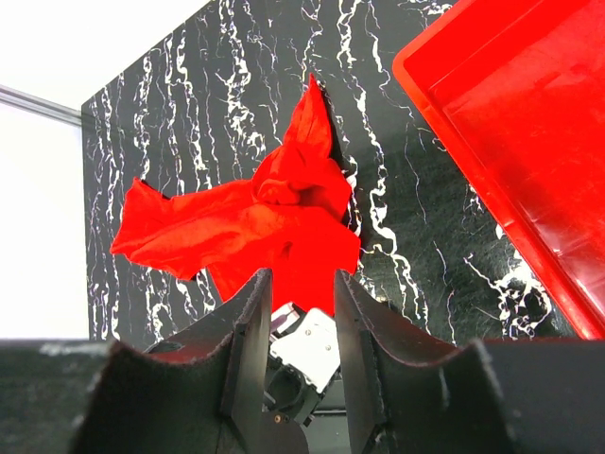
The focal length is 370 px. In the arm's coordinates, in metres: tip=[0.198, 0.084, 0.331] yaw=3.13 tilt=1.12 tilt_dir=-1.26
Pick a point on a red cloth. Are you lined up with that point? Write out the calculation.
Red cloth: pixel (276, 219)
Going straight down, the gripper lands at: (461, 282)
Offset right in the picture ≈ -0.202 m
Offset up in the picture ≈ 0.083 m
Picture right, in the arm's axes = (cos(yaw), sin(yaw)) = (cos(3.13), sin(3.13)) = (-1.000, 0.012)
Picture up, in the arm's axes = (-sin(yaw), cos(yaw)) = (-0.012, -1.000)
Move = offset right × picture right + offset up × picture up = -0.202 × (-1.000, 0.012) + 0.083 × (-0.012, -1.000) = (0.201, -0.085) m
Target = tip + move = (0.198, 0.084) + (0.201, -0.085) = (0.399, -0.001) m
Distance to move = √(0.201² + (-0.085)²) = 0.218 m
Lined up (within 0.02 m)? 0.218 ≥ 0.02, so no
